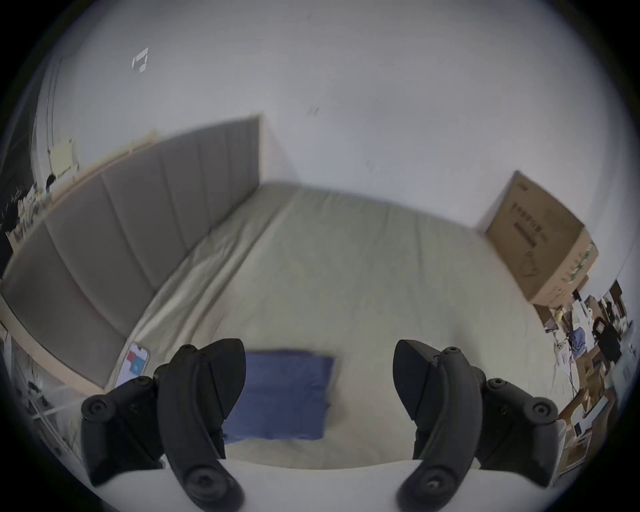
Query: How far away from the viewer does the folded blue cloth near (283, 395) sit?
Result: 11.0 in.
